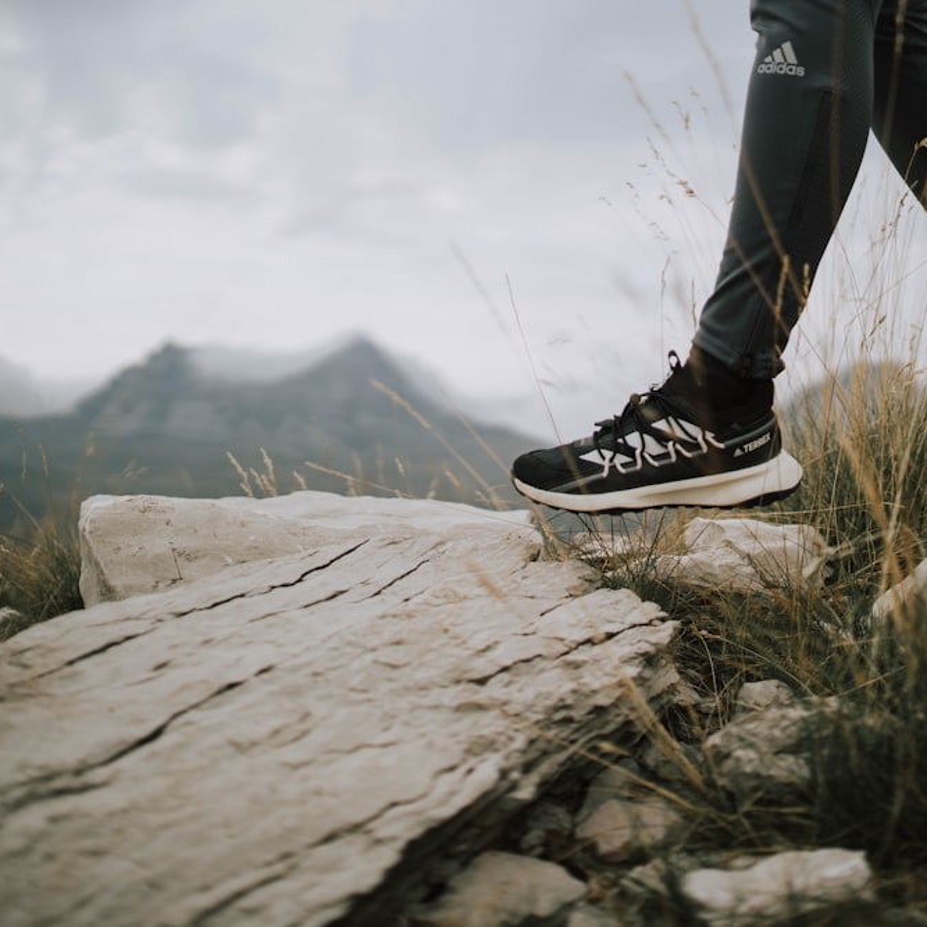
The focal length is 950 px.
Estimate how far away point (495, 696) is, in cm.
75.9
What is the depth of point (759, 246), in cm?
87.2
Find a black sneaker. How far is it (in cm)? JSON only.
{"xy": [665, 457], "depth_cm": 96.6}
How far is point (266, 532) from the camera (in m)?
1.281
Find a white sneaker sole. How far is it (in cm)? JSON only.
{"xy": [684, 489], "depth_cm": 96.0}
